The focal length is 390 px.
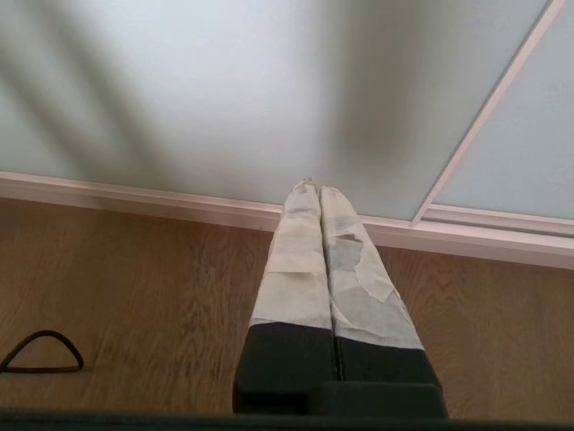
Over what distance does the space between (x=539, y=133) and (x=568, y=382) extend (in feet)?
1.619

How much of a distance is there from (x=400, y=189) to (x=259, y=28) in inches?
13.43

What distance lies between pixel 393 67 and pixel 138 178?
0.486 meters

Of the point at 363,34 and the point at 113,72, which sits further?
the point at 113,72

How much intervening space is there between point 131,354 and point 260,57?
541 millimetres

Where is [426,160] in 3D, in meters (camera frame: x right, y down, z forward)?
(0.193, -0.076, 0.542)

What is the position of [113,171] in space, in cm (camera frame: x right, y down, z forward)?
(-31.1, -7.9, 68.3)

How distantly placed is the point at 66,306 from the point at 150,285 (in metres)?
0.158

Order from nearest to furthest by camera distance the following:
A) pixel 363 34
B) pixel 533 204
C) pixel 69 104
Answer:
pixel 363 34 < pixel 69 104 < pixel 533 204

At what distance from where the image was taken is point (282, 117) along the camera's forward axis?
0.500 metres

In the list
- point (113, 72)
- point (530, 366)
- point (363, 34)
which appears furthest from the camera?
point (530, 366)

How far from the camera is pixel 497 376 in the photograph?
2.275 ft

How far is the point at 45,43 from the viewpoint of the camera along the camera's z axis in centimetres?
44.1

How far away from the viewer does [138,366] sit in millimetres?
657

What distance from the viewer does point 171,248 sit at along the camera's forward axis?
2.481 ft

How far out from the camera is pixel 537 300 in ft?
2.491

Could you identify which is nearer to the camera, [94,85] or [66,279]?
[94,85]

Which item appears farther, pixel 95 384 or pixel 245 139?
pixel 95 384

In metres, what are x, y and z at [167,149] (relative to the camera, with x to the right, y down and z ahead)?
(-0.190, -0.103, 0.602)

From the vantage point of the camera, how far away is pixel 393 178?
0.590 m

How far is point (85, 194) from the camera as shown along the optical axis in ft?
2.474

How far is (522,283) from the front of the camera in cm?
77.3

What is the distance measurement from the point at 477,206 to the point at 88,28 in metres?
0.603
